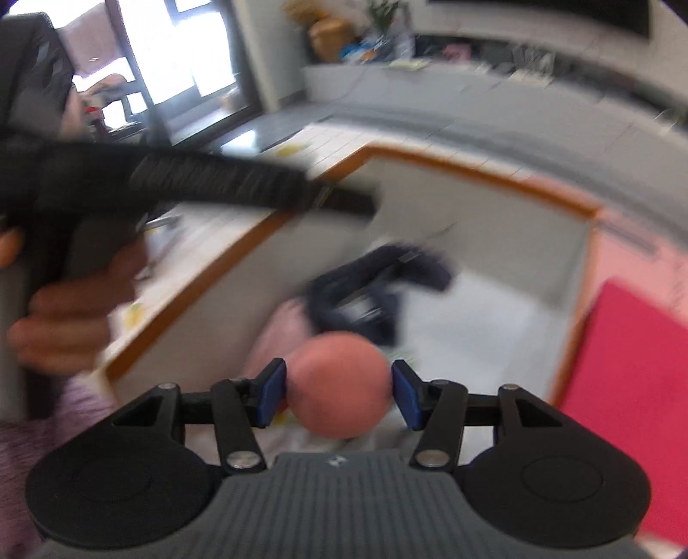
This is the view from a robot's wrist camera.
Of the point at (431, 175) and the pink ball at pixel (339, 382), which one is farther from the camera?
the point at (431, 175)
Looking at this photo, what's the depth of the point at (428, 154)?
0.23 m
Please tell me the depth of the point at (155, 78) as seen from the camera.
2.13 m
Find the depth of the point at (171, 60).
2.15 m
